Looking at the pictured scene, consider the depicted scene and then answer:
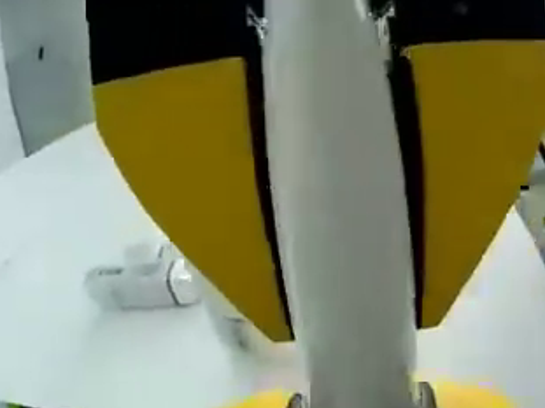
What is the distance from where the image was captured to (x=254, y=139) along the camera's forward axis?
4.8 centimetres

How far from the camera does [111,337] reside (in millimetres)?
246

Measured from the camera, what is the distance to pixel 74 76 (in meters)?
2.701

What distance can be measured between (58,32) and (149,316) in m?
3.293

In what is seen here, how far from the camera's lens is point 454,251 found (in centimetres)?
4.8

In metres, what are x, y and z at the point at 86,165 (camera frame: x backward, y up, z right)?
(-0.706, 0.080, -0.391)

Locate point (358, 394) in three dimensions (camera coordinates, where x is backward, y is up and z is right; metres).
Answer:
(-0.062, -0.036, 0.015)

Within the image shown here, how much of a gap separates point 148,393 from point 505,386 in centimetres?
20.5

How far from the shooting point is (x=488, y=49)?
0.126 feet

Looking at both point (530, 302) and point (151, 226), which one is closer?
point (530, 302)

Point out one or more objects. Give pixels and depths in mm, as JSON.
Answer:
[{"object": "white skincare tube", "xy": [335, 232], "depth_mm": 47}, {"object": "small white bottle", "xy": [142, 284], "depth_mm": 255}]

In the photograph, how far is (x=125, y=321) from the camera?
0.260 metres

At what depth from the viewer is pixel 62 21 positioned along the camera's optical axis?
99.23 inches

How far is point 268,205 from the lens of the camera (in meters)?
0.051

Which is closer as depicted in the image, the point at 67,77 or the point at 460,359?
the point at 460,359

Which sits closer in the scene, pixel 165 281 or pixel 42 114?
pixel 165 281

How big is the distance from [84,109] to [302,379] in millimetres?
3215

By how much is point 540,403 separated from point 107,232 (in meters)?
0.430
